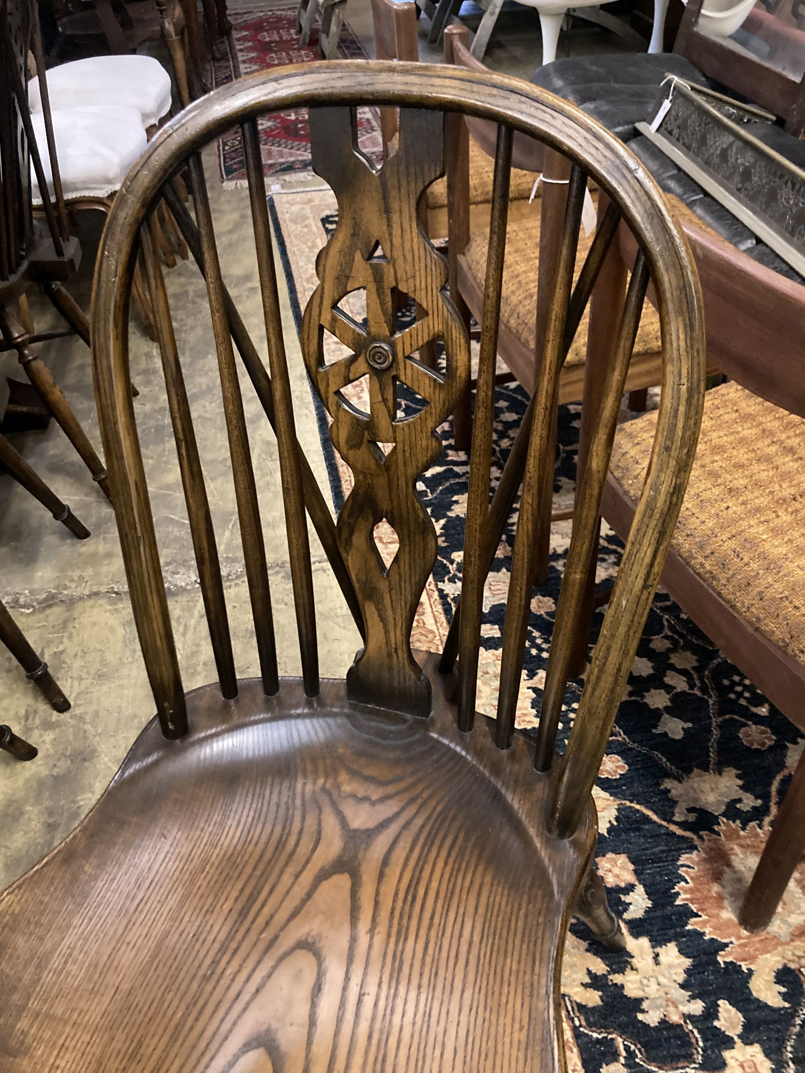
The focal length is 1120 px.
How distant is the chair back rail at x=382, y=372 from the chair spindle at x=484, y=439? 3.9in.
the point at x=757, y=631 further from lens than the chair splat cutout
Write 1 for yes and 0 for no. 1
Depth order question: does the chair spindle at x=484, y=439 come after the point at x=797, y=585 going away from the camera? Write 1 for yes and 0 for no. 0
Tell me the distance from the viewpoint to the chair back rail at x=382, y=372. 35.8in.
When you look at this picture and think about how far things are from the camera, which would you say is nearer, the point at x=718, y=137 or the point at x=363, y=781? The point at x=363, y=781.
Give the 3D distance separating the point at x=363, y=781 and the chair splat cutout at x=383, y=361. 14.4in.
